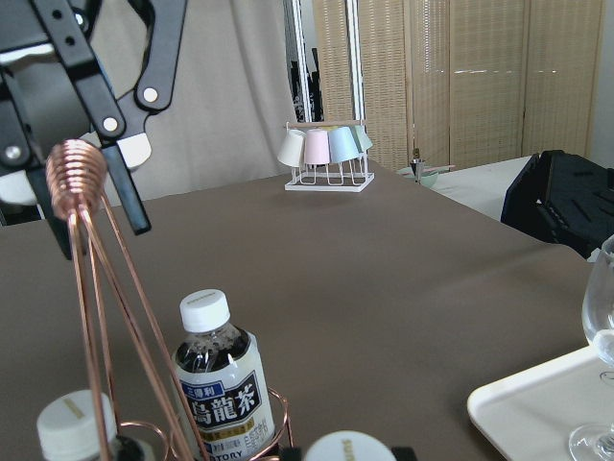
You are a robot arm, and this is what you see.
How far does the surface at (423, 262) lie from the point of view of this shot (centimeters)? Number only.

75.6

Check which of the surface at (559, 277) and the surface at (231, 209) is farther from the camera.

surface at (231, 209)

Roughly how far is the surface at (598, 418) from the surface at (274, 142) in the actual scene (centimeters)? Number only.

169.6

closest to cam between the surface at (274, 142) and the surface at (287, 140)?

surface at (287, 140)

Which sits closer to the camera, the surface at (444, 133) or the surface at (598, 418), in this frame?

surface at (598, 418)

